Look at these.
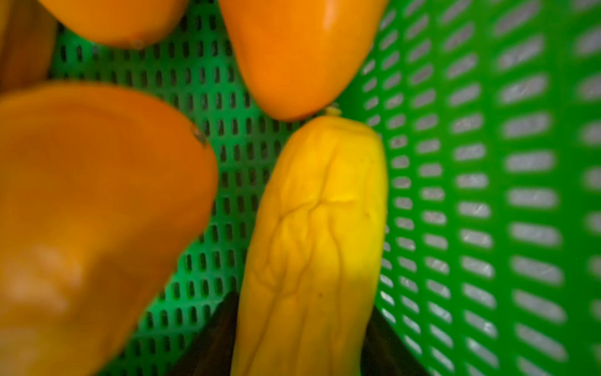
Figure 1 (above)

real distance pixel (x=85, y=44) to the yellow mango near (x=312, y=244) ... 15.3 centimeters
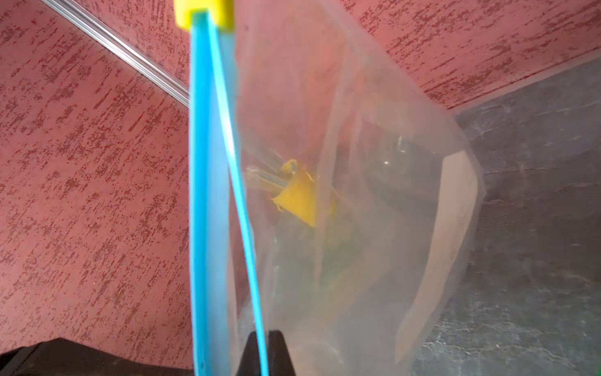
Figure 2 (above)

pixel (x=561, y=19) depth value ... 35.6 centimeters
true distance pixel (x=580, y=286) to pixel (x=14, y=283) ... 82.9 centimeters
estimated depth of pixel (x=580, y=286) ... 25.8 centimeters
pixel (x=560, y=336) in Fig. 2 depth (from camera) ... 25.1 centimeters
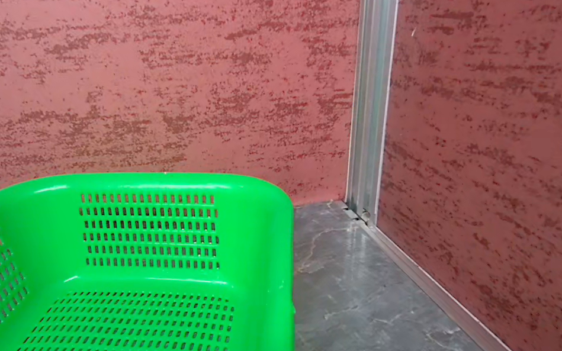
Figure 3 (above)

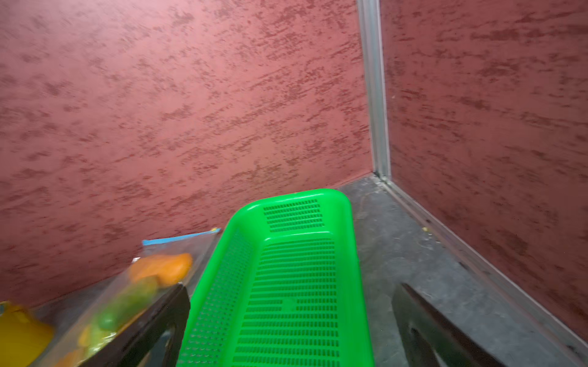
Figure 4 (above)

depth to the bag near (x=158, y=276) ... 47.9 centimeters
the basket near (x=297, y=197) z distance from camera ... 46.2 centimeters
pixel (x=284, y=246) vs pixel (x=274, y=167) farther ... pixel (x=274, y=167)
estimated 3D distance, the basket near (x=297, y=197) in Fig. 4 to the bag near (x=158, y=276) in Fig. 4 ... 36.5 centimeters
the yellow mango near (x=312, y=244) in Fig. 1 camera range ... 7.1 centimeters
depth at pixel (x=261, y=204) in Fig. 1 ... 8.3 centimeters
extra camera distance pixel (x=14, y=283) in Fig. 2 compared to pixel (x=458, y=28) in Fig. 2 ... 8.0 centimeters
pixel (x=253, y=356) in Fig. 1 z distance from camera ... 6.7 centimeters
